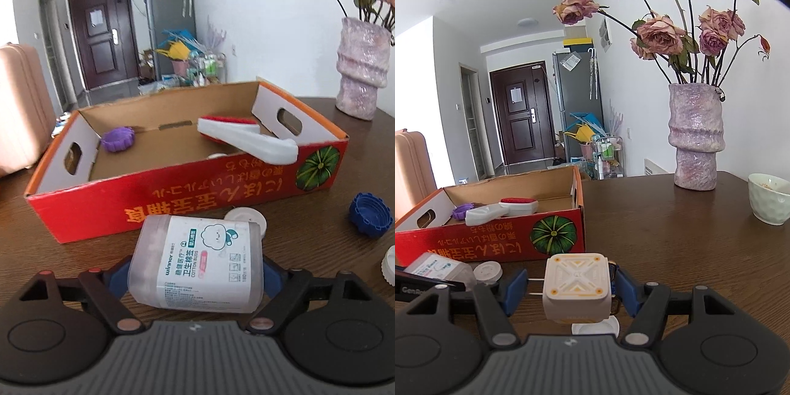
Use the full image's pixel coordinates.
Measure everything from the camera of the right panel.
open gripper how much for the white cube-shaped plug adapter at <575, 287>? Looks like 38 mm.
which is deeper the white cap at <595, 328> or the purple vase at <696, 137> The purple vase sits farther back.
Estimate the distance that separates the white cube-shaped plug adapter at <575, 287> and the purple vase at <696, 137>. The distance is about 432 mm.
